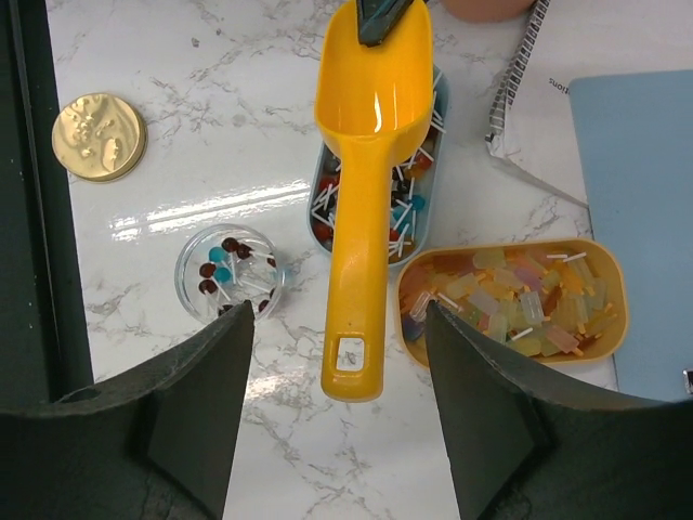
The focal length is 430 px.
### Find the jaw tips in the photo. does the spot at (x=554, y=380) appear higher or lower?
Lower.

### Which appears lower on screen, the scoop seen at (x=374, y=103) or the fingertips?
The fingertips.

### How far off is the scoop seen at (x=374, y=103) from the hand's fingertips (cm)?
14 centimeters.

